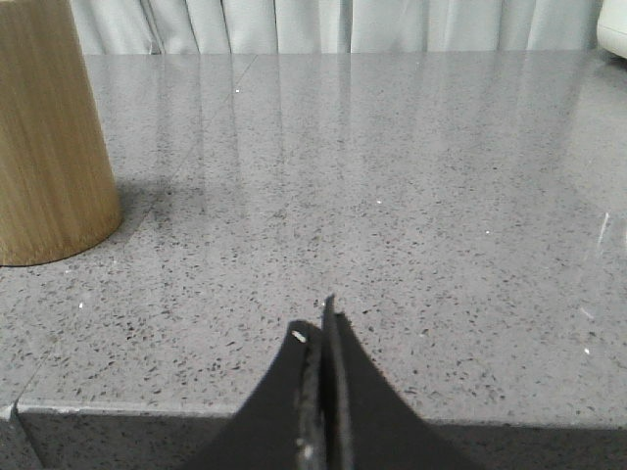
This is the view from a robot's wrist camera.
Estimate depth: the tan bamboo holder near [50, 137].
23.6 cm

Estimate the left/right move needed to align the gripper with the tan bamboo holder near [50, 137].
left by 13.0 cm

